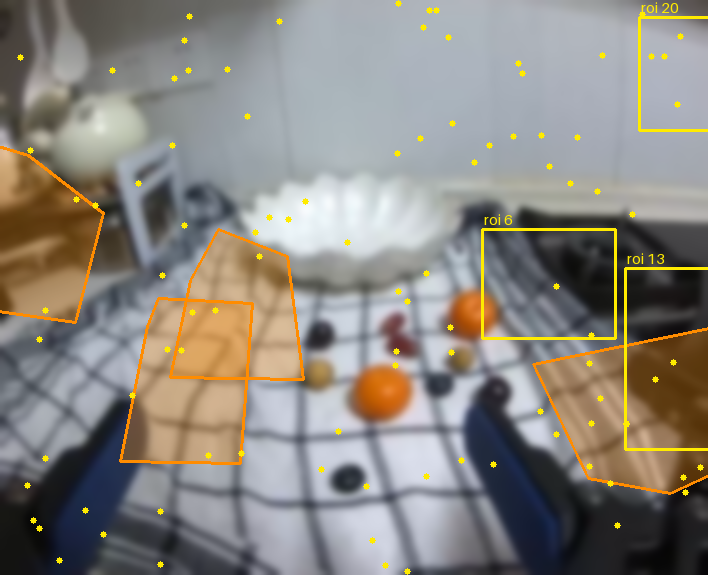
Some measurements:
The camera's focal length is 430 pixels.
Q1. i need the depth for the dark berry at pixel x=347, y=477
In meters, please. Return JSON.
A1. {"estimate_m": 0.269}

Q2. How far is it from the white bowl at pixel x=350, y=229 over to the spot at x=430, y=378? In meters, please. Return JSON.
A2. {"estimate_m": 0.333}

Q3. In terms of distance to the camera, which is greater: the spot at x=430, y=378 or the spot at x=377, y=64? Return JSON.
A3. {"estimate": "spot at x=377, y=64"}

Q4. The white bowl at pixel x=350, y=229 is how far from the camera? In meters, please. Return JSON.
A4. {"estimate_m": 0.634}

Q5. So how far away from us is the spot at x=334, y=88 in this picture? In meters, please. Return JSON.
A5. {"estimate_m": 0.615}

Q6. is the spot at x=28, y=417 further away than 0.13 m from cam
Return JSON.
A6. {"estimate": true}

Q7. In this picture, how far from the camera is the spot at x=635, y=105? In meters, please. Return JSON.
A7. {"estimate_m": 0.607}

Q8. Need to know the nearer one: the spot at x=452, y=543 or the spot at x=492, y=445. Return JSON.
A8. {"estimate": "spot at x=492, y=445"}

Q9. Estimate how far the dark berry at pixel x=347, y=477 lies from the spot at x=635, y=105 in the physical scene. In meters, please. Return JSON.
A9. {"estimate_m": 0.768}

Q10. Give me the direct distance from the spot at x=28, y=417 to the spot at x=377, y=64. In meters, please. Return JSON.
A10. {"estimate_m": 0.651}

